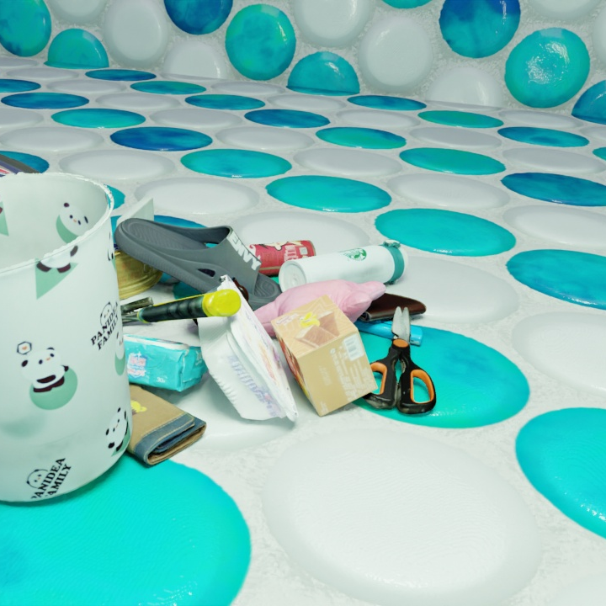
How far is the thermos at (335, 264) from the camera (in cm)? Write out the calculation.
Opposite edges: (280, 268), (404, 261)
Actual size parallel to the image plane ~ 19.3 cm
Apparent size = sqrt((404 - 280)**2 + (268 - 261)**2) = 124 px
Focal length ~ 770 px
Depth = focal length * actual size / apparent size = 770 * 19.3 / 124 = 119.8 cm
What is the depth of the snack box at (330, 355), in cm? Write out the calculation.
Opposite edges: (302, 305), (349, 403)
Actual size parallel to the image plane ~ 12.7 cm
Apparent size = sqrt((349 - 302)**2 + (403 - 305)**2) = 109 px
Depth = focal length * actual size / apparent size = 770 * 12.7 / 109 = 89.7 cm
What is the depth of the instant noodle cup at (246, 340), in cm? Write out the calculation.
Opposite edges: (216, 289), (297, 412)
Actual size parallel to the image plane ~ 17.1 cm
Apparent size = sqrt((297 - 216)**2 + (412 - 289)**2) = 147 px
Depth = focal length * actual size / apparent size = 770 * 17.1 / 147 = 89.6 cm
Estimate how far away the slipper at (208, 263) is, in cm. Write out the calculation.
Opposite edges: (114, 235), (279, 287)
Actual size parallel to the image plane ~ 25.3 cm
Apparent size = sqrt((279 - 114)**2 + (287 - 235)**2) = 173 px
Depth = focal length * actual size / apparent size = 770 * 25.3 / 173 = 112.6 cm
